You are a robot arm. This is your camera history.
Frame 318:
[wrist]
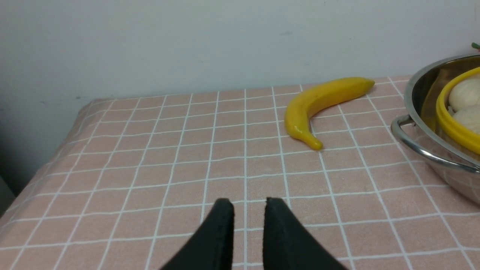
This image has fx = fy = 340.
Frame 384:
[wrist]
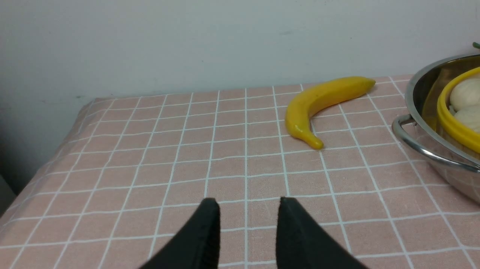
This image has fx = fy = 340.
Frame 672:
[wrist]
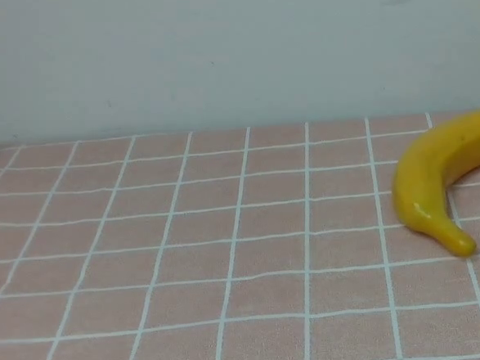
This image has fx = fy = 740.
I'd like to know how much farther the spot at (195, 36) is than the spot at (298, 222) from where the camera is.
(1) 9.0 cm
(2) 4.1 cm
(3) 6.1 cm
(1) 9.0 cm
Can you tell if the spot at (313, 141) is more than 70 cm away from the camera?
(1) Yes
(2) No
(2) No
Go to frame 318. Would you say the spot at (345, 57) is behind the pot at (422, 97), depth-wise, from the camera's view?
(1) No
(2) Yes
(2) Yes
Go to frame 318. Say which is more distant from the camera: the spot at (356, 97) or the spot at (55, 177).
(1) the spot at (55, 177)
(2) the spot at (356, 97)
(2) the spot at (356, 97)
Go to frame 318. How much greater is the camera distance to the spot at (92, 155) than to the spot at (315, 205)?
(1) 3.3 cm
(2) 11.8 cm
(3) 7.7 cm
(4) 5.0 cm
(2) 11.8 cm
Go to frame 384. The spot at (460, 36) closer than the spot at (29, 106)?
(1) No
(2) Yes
(2) Yes
